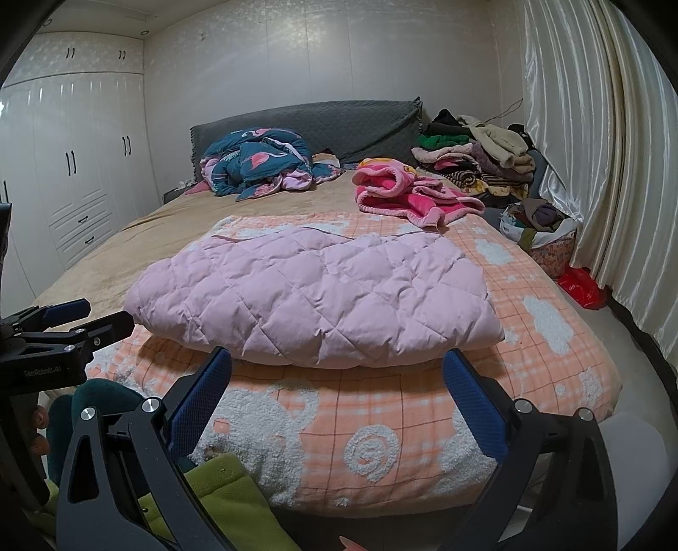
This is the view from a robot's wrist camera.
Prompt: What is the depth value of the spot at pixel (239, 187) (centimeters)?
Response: 151.6 cm.

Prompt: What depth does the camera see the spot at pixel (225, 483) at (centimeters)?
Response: 20.1 cm.

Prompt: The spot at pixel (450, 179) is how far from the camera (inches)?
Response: 62.8 in.

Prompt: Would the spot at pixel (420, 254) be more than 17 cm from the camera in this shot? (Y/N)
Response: Y.

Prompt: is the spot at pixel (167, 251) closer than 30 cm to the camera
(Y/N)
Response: N.

